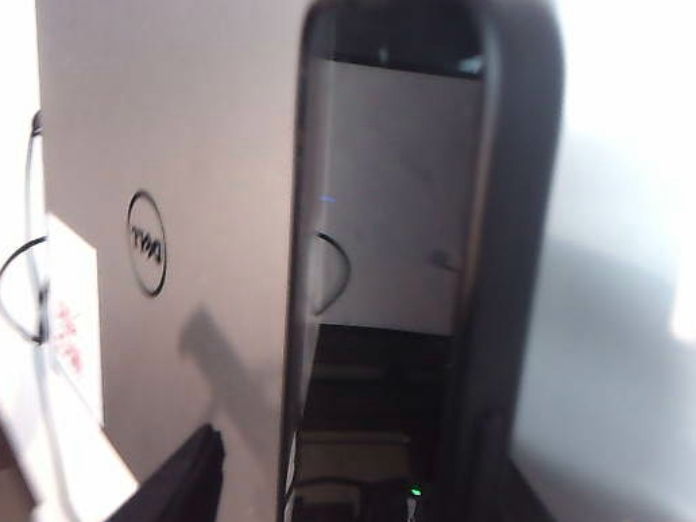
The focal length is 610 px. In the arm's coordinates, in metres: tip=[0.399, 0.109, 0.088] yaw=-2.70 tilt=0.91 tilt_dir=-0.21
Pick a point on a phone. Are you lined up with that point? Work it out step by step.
Phone: pixel (401, 228)
Spot straight below the gripper: (468, 406)
Gap right in the image ≈ -0.019 m
Gap up in the image ≈ 0.032 m
Image right, in the arm's axes = (cos(yaw), sin(yaw)) = (cos(-2.70), sin(-2.70)) = (-0.904, -0.427)
Image up, in the arm's axes = (-sin(yaw), cos(yaw)) = (0.427, -0.904)
Move = gap right × image right + gap up × image up = -0.019 × (-0.904, -0.427) + 0.032 × (0.427, -0.904) = (0.031, -0.021) m
Target = tip + move = (0.399, 0.109) + (0.031, -0.021) = (0.430, 0.088) m
Distance to move = √(0.031² + (-0.021)²) = 0.037 m
Lined up (within 0.02 m)? 0.037 ≥ 0.02, so no
